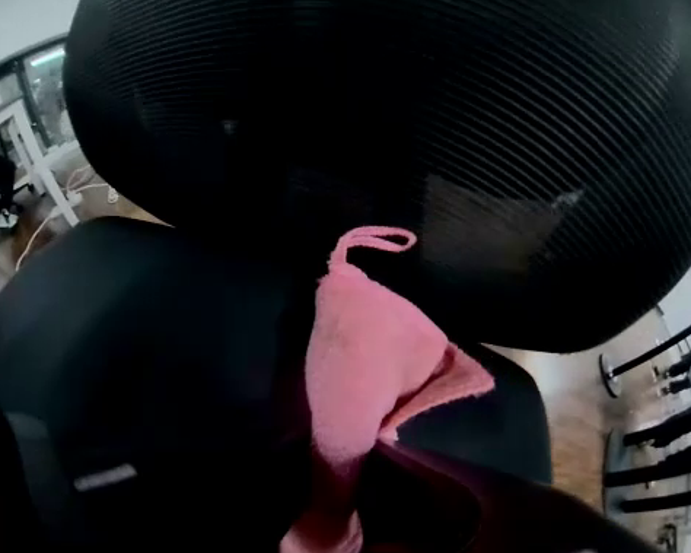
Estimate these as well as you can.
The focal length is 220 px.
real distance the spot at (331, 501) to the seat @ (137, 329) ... 15.8 centimetres.
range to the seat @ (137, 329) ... 11.2 centimetres.
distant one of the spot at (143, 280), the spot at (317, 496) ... The spot at (143, 280).
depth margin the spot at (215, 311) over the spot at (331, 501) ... 6.4 centimetres.
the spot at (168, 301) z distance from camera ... 13.1 centimetres.
